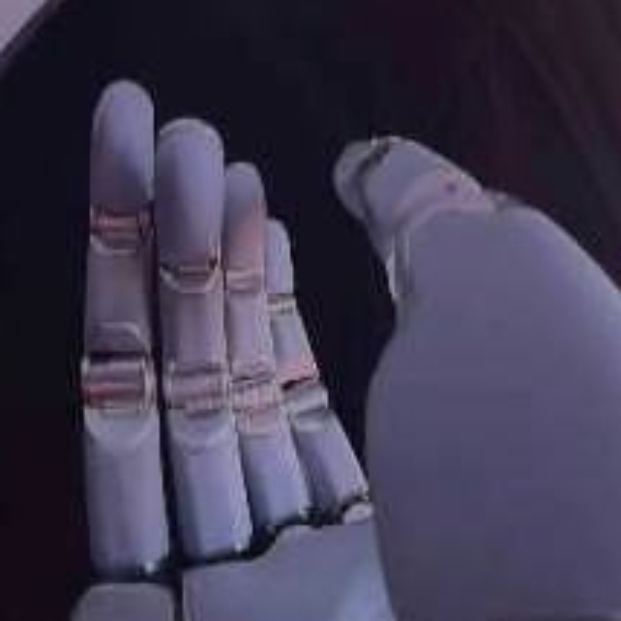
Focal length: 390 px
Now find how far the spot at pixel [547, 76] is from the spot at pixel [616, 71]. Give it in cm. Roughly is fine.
Somewhere around 49 centimetres.
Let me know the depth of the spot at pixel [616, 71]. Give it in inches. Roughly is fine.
I'd say 38 inches.
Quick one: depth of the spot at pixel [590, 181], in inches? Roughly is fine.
Roughly 34 inches from the viewpoint.
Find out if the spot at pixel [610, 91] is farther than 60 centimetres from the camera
Yep
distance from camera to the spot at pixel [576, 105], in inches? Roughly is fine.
The camera is 34 inches from the spot at pixel [576, 105].
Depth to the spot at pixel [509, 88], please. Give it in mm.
About 765 millimetres from the camera.
